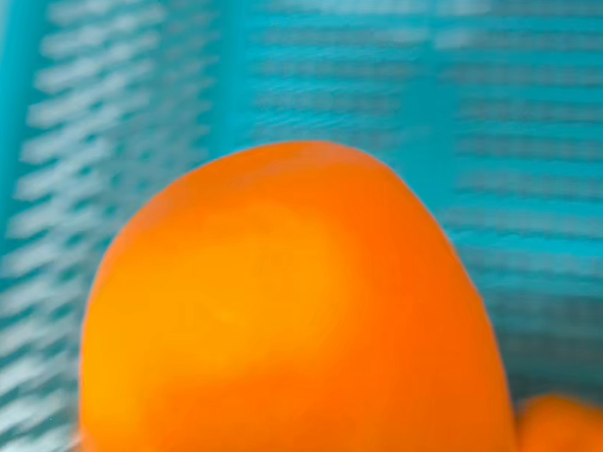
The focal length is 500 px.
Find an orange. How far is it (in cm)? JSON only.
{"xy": [294, 406], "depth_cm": 5.8}
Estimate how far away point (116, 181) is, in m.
0.175
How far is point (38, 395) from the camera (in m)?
0.147
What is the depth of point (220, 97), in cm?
23.5
